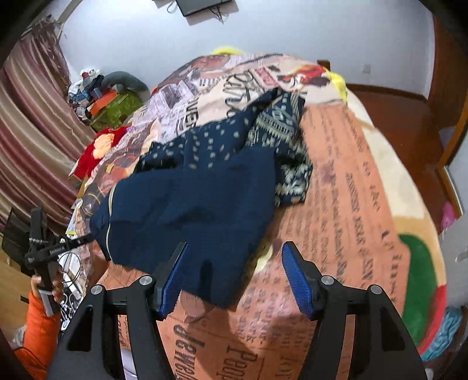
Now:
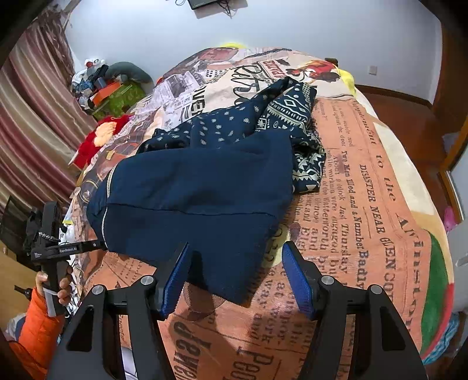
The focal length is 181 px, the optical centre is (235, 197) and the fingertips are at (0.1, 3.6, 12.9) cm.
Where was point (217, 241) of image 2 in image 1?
[208, 256]
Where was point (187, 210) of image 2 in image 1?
[182, 226]
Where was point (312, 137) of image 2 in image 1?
[298, 149]
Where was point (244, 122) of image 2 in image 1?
[234, 136]
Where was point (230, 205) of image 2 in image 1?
[220, 221]
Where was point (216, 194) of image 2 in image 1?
[207, 211]
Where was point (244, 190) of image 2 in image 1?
[231, 209]
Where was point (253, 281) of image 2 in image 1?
[239, 289]
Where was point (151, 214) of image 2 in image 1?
[150, 230]
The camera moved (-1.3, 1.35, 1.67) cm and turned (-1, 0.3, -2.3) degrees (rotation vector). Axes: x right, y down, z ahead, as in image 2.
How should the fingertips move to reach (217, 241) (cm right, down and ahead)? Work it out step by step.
In image 1: (208, 256)
Lens distortion: too large to triangulate
Depth ≈ 13.0 cm
Right of the camera = (x − centre x) × depth / focal length = (217 − 235) × 13.0 / 181 = -1.3 cm
Down from the camera = (y − centre y) × depth / focal length = (241 − 197) × 13.0 / 181 = 3.2 cm
Offset = (right, down, depth) − fingertips = (-1.3, 3.2, 13.0) − (0.1, 3.6, 12.9) = (-1.4, -0.4, 0.1) cm
Between the fingers? yes
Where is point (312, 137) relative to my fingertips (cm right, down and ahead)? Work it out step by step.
In image 1: (298, 149)
Lens distortion: too large to triangulate
Depth ≈ 20.5 cm
Right of the camera ≈ 9.7 cm
Down from the camera ≈ -7.6 cm
Offset = (right, down, depth) − fingertips = (9.7, -7.6, 20.5) − (0.1, 3.6, 12.9) = (9.6, -11.2, 7.6) cm
Between the fingers? no
